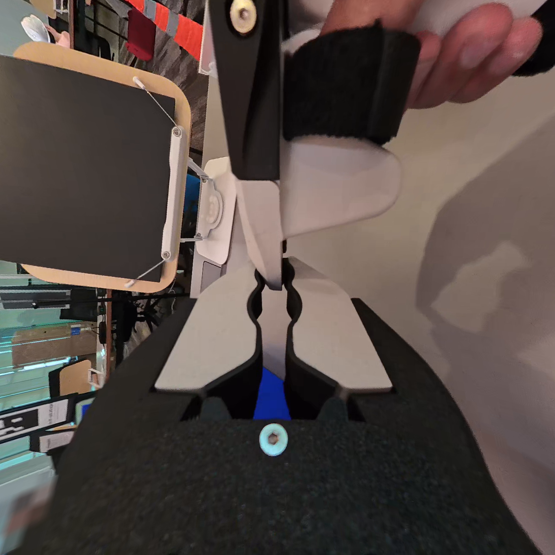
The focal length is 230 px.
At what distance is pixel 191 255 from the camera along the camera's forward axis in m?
2.16

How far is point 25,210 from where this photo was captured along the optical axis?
357mm

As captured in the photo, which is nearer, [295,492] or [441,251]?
[295,492]

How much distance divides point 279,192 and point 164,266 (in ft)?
1.24

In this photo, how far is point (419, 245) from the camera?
229mm

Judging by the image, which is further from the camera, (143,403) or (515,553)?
(143,403)

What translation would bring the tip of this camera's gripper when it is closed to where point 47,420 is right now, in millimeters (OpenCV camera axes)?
(-789, 501, 658)

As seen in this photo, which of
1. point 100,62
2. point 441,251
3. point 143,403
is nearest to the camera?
point 143,403

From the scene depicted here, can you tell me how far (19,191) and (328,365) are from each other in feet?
1.71

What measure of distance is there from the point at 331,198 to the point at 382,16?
45mm

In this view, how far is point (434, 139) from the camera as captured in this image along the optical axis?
21.9 centimetres

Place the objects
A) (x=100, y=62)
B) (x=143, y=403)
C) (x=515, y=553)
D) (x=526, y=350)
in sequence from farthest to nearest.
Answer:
1. (x=100, y=62)
2. (x=526, y=350)
3. (x=143, y=403)
4. (x=515, y=553)

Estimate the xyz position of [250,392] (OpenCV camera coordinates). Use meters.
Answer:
(-0.009, 0.038, 0.076)

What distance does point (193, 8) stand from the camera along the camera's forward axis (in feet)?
7.23

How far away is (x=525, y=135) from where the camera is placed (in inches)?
6.90

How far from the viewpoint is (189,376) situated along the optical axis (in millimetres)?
65

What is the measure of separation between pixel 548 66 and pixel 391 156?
67 mm

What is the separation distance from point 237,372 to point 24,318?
658.6cm

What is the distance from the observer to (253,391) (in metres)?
0.08

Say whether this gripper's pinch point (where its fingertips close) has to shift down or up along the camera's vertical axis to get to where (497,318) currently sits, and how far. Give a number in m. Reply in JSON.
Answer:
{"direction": "down", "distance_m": 0.043}

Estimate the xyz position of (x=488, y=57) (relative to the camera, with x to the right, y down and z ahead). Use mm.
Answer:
(70, -73, 78)

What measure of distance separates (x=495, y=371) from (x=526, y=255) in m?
0.09

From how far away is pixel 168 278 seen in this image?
1.358ft

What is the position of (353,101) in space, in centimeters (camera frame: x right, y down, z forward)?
(2.0, -4.7, 6.2)

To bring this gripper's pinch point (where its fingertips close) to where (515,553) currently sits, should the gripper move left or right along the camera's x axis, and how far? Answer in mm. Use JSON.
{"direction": "right", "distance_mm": 41}

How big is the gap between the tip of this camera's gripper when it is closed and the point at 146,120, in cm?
35.9

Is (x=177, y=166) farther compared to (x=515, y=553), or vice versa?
(x=177, y=166)
